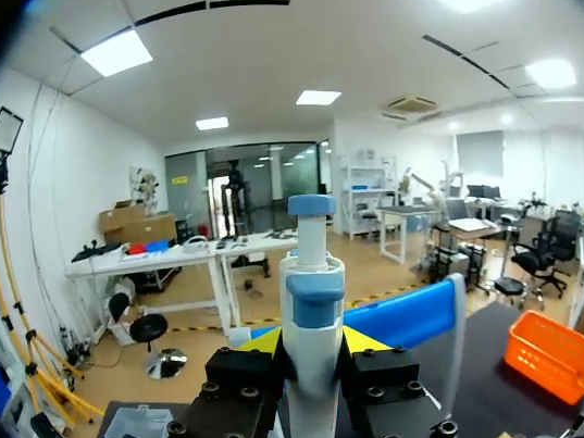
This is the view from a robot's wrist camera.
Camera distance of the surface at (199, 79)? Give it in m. 2.36 metres
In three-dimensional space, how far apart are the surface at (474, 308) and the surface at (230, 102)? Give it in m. 4.24 metres
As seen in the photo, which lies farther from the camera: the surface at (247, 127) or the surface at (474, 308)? The surface at (247, 127)
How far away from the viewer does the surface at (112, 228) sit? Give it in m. 2.27 metres
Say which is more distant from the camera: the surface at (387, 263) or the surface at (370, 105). The surface at (370, 105)
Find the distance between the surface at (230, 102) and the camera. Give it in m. 3.34 metres
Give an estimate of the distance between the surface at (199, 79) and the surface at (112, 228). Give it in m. 2.12 metres
